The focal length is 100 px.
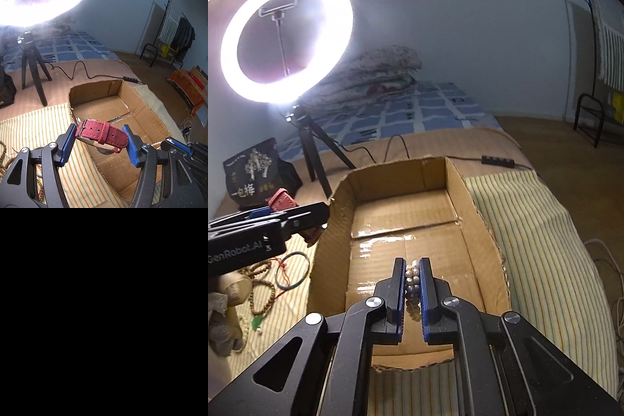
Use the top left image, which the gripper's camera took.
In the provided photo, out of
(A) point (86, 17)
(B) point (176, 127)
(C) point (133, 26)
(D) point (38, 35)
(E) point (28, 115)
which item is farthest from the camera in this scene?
(C) point (133, 26)

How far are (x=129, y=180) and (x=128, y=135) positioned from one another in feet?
0.49

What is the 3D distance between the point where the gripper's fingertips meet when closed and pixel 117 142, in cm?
5.5

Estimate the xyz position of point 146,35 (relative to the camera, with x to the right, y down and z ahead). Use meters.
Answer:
(0.877, -1.376, 1.515)

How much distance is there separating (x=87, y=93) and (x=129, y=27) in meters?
1.77

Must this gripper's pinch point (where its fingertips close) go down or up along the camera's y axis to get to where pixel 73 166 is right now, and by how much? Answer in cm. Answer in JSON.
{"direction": "down", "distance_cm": 9.3}

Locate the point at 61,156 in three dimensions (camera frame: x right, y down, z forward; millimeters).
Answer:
(-32, 42, 63)

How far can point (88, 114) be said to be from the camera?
240 mm

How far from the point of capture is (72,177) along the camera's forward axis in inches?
5.69

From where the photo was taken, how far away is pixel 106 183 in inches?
4.21

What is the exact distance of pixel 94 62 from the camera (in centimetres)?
44.9

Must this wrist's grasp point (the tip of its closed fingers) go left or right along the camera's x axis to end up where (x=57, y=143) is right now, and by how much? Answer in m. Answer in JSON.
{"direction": "left", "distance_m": 0.032}

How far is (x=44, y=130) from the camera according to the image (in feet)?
0.63

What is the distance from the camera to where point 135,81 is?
40.2cm

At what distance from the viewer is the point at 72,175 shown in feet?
0.48

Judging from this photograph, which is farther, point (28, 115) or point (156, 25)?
point (156, 25)

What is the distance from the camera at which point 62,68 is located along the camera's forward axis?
1.198ft

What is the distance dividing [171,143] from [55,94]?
1.003 feet

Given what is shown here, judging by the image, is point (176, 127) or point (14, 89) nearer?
point (14, 89)

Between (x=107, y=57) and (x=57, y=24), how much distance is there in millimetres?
627

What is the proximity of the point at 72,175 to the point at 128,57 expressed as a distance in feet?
5.88

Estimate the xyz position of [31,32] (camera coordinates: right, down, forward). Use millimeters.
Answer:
(-161, -160, 130)

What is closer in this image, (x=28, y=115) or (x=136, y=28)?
(x=28, y=115)

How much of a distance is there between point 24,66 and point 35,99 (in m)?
0.10

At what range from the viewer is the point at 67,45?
0.59 meters

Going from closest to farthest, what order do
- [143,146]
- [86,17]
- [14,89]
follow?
[143,146] → [14,89] → [86,17]

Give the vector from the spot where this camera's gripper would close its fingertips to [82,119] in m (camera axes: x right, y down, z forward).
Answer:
(-0.044, 0.006, 0.096)
